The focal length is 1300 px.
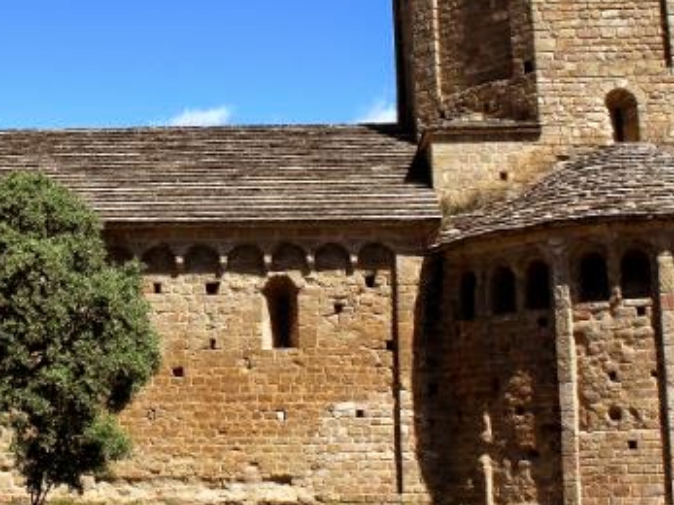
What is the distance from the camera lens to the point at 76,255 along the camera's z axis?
62.6ft

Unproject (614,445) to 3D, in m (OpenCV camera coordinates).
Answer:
(4.52, 3.16, 22.49)

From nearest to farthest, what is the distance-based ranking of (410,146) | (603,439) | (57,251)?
1. (57,251)
2. (603,439)
3. (410,146)

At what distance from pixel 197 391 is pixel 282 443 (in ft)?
6.09

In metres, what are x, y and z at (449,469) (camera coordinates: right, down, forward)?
(2.01, 3.94, 24.54)

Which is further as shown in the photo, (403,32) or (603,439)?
(403,32)

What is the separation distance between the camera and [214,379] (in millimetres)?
24571

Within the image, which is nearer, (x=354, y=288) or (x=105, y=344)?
(x=105, y=344)

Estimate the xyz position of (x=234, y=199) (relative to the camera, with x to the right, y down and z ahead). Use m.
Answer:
(-2.01, -1.04, 25.37)

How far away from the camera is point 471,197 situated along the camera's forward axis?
1012 inches

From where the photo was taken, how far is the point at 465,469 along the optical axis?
955 inches

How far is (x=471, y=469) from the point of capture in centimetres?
2409

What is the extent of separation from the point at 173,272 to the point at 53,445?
22.5 feet

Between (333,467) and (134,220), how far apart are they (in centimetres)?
588

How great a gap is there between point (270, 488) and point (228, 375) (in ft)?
7.20

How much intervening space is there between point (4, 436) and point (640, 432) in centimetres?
1115

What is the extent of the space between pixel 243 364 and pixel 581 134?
805cm

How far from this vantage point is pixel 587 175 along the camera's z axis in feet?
79.8

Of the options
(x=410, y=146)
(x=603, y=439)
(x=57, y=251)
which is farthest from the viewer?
(x=410, y=146)

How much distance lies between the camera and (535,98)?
1033 inches

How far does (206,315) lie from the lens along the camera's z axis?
24.8m

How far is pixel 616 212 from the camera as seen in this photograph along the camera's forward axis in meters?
22.6

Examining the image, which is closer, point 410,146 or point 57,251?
point 57,251
